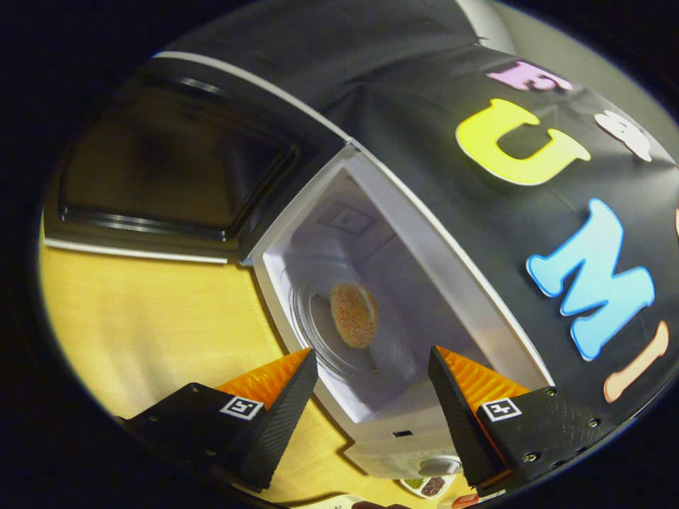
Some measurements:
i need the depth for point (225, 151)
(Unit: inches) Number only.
6.4
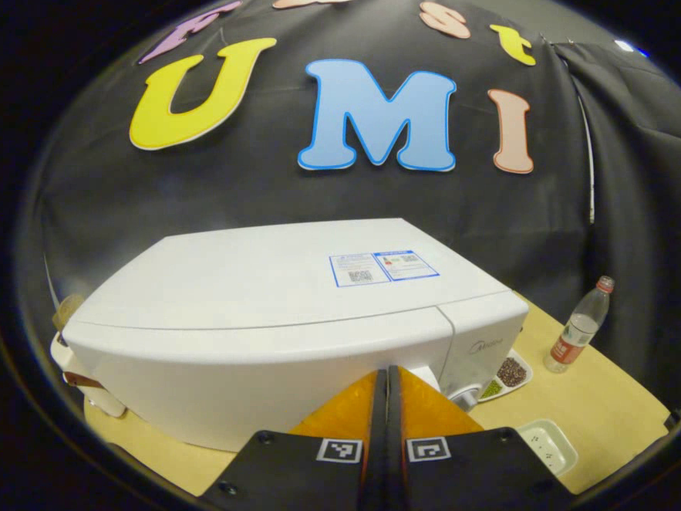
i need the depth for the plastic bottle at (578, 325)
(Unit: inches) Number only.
10.1
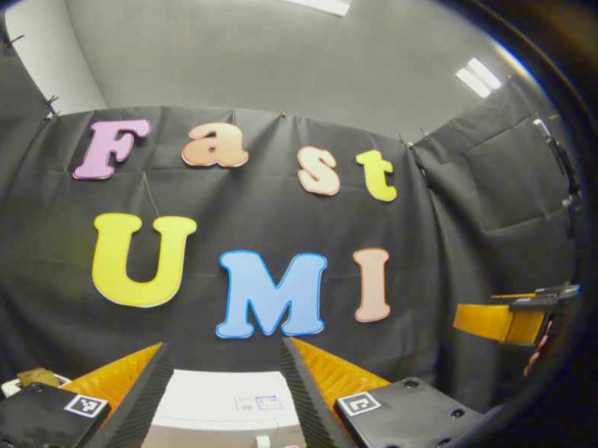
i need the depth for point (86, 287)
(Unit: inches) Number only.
19.1
